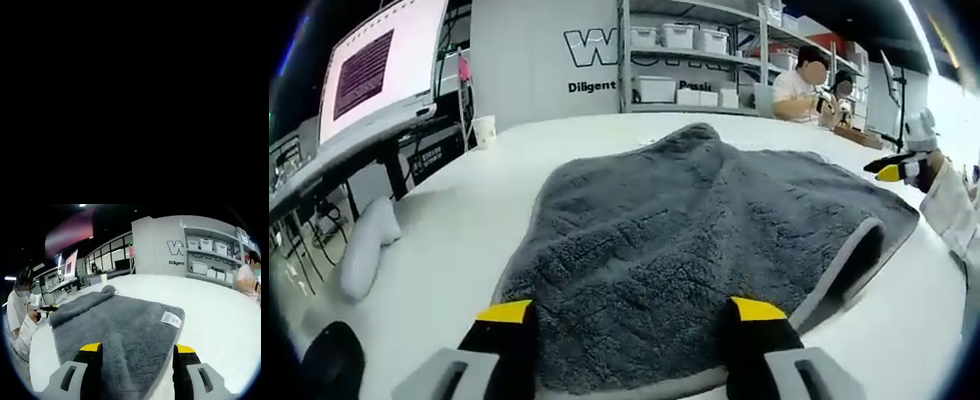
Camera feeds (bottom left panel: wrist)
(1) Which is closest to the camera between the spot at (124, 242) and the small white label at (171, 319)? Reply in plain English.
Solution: Of the spot at (124, 242) and the small white label at (171, 319), the shallower in depth is the small white label at (171, 319).
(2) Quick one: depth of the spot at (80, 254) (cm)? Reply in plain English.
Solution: The z-distance from the camera to the spot at (80, 254) is 439.9 cm.
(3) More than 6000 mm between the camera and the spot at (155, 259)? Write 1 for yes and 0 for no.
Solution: 0
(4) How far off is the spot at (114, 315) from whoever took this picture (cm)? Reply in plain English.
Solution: From where the picture was taken, the spot at (114, 315) is about 25.0 cm away.
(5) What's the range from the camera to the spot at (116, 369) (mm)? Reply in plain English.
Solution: In this image, the depth of the spot at (116, 369) is roughly 105 mm.
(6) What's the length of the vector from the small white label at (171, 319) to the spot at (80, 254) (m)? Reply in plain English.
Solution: Taking depth into account, the small white label at (171, 319) and the spot at (80, 254) are 6.833 m apart.
